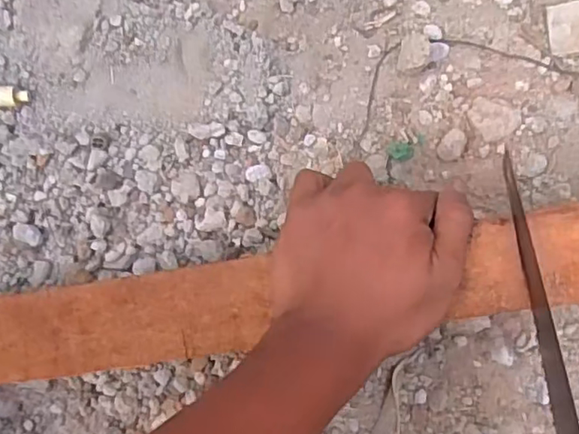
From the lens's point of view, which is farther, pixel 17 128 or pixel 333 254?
pixel 17 128

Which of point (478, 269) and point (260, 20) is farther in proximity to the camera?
point (260, 20)

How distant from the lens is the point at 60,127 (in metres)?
0.447

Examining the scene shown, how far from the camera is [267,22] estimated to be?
44.0 centimetres

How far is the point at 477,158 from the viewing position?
1.326ft

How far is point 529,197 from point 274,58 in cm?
20.7

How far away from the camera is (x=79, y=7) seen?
0.436 meters

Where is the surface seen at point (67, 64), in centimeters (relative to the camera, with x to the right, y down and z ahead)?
(-16.4, -11.2, 44.7)

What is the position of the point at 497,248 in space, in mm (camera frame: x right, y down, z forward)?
(119, 18, 327)

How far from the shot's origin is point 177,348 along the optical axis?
1.188ft

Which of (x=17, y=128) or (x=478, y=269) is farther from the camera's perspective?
(x=17, y=128)

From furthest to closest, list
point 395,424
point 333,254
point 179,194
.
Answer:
point 179,194 → point 395,424 → point 333,254

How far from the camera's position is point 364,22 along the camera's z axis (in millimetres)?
430

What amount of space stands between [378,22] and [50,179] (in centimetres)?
26.7

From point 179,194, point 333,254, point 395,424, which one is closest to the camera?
point 333,254

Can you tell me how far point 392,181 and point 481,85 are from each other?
0.309ft

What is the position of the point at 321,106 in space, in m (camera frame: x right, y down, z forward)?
(0.023, -0.080, 0.428)

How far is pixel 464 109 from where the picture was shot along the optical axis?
16.22 inches

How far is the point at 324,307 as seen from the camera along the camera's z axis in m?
0.305

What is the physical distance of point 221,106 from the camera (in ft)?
1.434

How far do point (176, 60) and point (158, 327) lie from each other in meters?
0.203

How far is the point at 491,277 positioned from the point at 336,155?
150 millimetres
